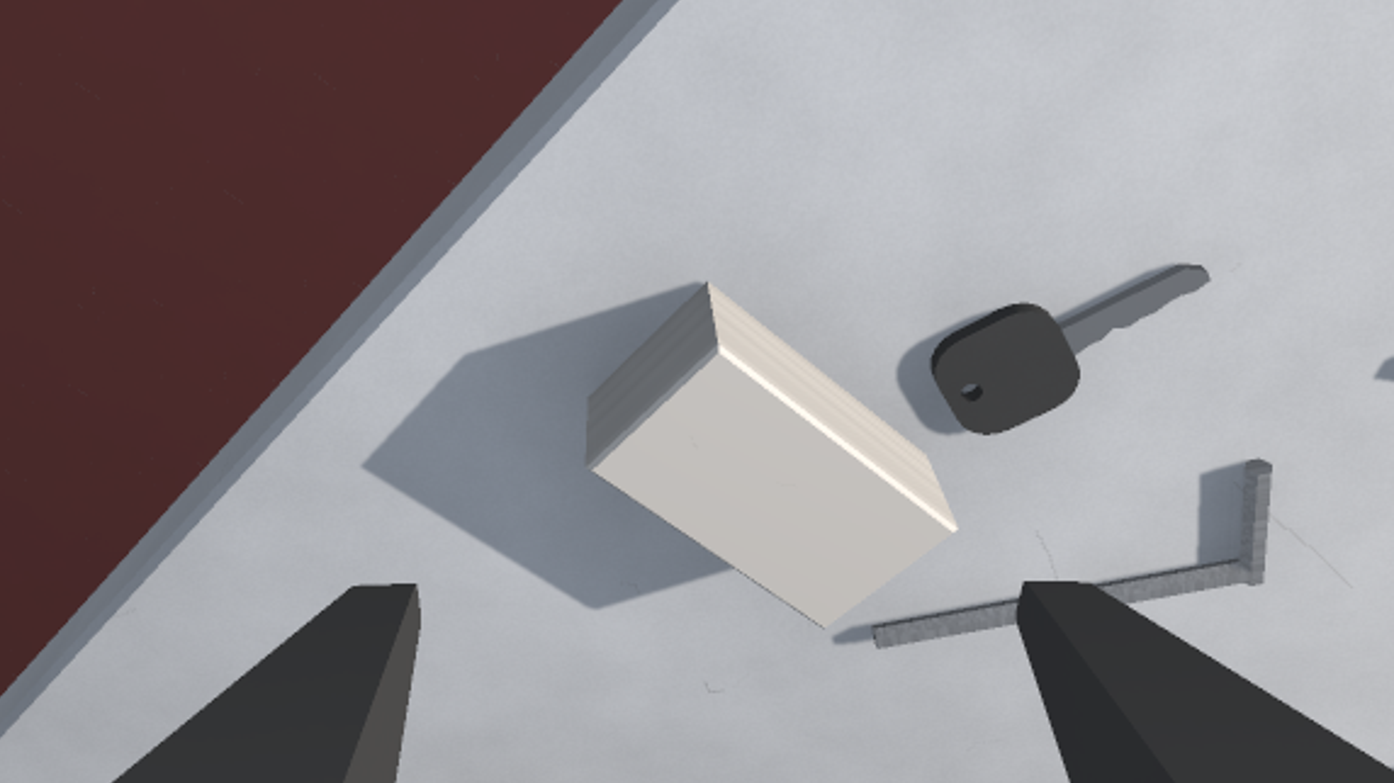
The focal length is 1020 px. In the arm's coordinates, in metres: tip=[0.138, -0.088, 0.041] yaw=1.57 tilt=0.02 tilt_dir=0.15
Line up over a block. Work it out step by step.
Block: at (765, 460)
Spot straight below the gripper: (675, 245)
Gap right in the image ~ 0.015 m
Gap up in the image ~ -0.029 m
Image right, in the arm's axes = (cos(yaw), sin(yaw)) = (cos(1.57), sin(1.57)) = (0.001, 1.000)
Image up, in the arm's axes = (-sin(yaw), cos(yaw)) = (-1.000, 0.001)
Move = gap right * image right + gap up * image up = 0.015 * (0.001, 1.000) + (-0.029) * (-1.000, 0.001) = (0.029, 0.015) m
Target = tip + move = (0.138, -0.088) + (0.029, 0.015) = (0.167, -0.073) m
Length of the move = sqrt(0.029**2 + 0.015**2) = 0.033 m
Already lined up (within 0.02 m)? 0.033 >= 0.02, so no
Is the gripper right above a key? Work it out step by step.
Key: at (1037, 351)
Spot straight below the gripper: (675, 245)
Gap right in the image ~ 0.066 m
Gap up in the image ~ -0.020 m
Image right, in the arm's axes = (cos(yaw), sin(yaw)) = (cos(1.57), sin(1.57)) = (0.001, 1.000)
Image up, in the arm's axes = (-sin(yaw), cos(yaw)) = (-1.000, 0.001)
Move = gap right * image right + gap up * image up = 0.066 * (0.001, 1.000) + (-0.020) * (-1.000, 0.001) = (0.020, 0.066) m
Target = tip + move = (0.138, -0.088) + (0.020, 0.066) = (0.158, -0.022) m
Length of the move = sqrt(0.020**2 + 0.066**2) = 0.069 m
Lined up (within 0.02 m)? 0.069 >= 0.02, so no
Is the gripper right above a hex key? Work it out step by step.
Hex key: at (1125, 589)
Spot straight below the gripper: (675, 245)
Gap right in the image ~ 0.095 m
Gap up in the image ~ -0.079 m
Image right, in the arm's axes = (cos(yaw), sin(yaw)) = (cos(1.57), sin(1.57)) = (0.001, 1.000)
Image up, in the arm's axes = (-sin(yaw), cos(yaw)) = (-1.000, 0.001)
Move = gap right * image right + gap up * image up = 0.095 * (0.001, 1.000) + (-0.079) * (-1.000, 0.001) = (0.079, 0.095) m
Target = tip + move = (0.138, -0.088) + (0.079, 0.095) = (0.217, 0.007) m
Length of the move = sqrt(0.079**2 + 0.095**2) = 0.124 m
Lined up (within 0.02 m)? 0.124 >= 0.02, so no
